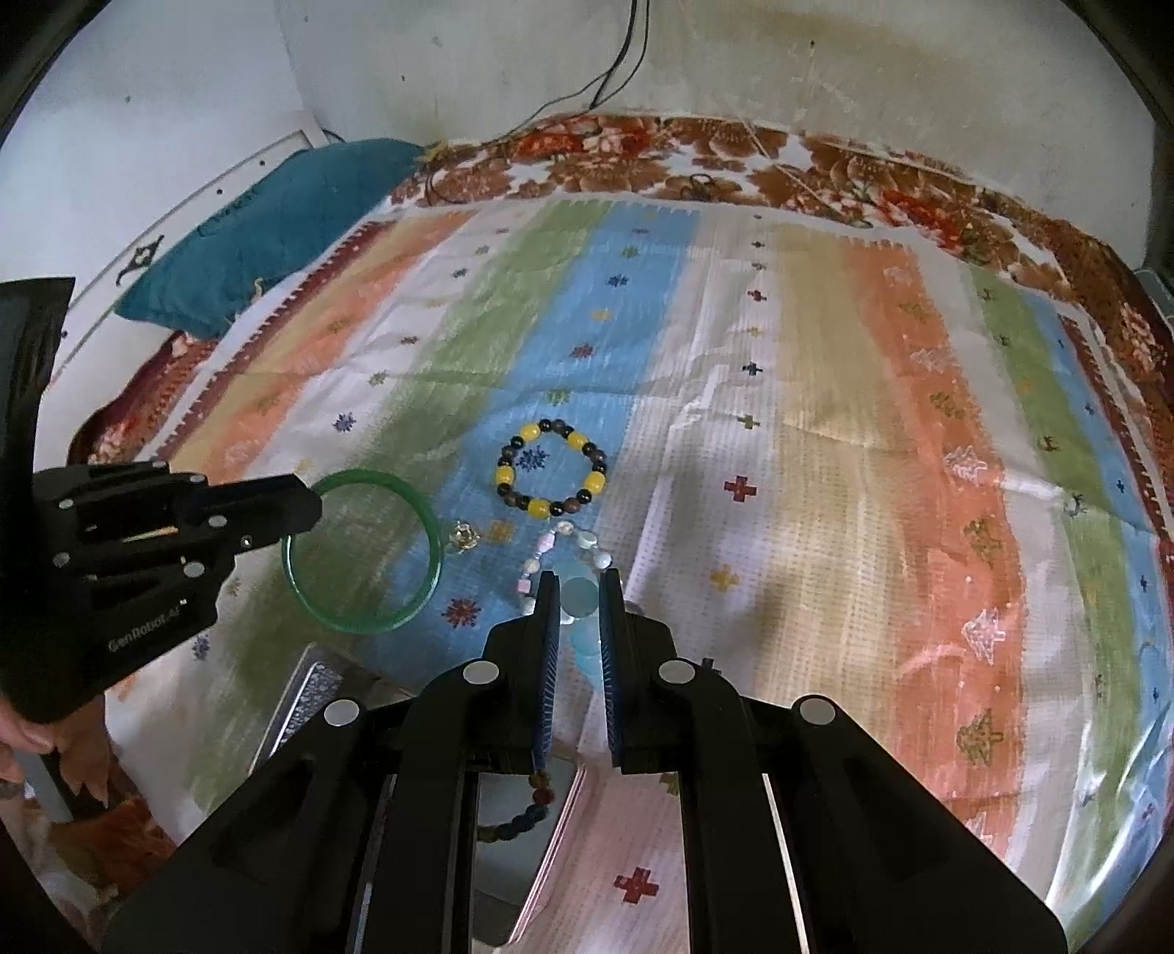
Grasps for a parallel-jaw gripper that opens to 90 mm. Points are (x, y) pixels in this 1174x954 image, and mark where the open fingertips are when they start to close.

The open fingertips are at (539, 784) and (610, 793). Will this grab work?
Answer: Yes

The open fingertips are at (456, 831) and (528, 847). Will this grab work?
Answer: No

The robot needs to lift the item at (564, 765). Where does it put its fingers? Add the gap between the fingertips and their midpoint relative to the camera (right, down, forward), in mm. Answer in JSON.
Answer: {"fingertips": [[535, 793], [614, 801]], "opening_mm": 34, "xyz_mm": [-5, 134, 156]}

